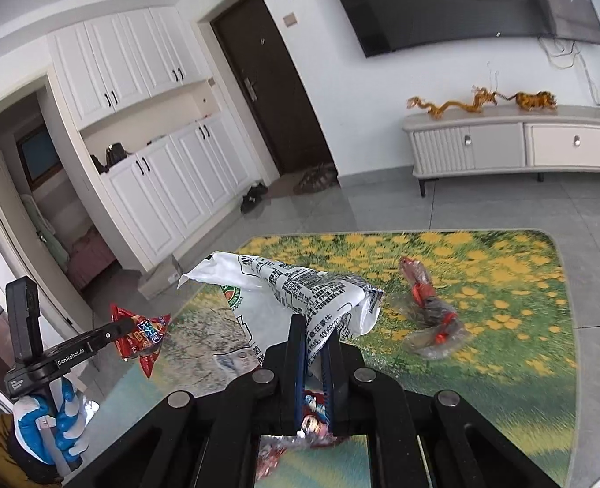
Estimate the distance between the camera and pixel (348, 309). Report lengths in meters. Format: JSON
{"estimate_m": 0.1}
Which one's nearer, pixel (238, 114) or pixel (183, 289)? Format: JSON
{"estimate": "pixel (183, 289)"}
Work out how far pixel (212, 238) is from the camera's viewpoint. Report lengths in meters. Format: JSON
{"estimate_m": 2.1}
how far pixel (238, 114) from pixel (237, 70)
Report lengths in meters. Format: JSON
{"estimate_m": 0.5}
distance from camera to pixel (237, 70), in meters? Format: JSON
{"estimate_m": 2.3}
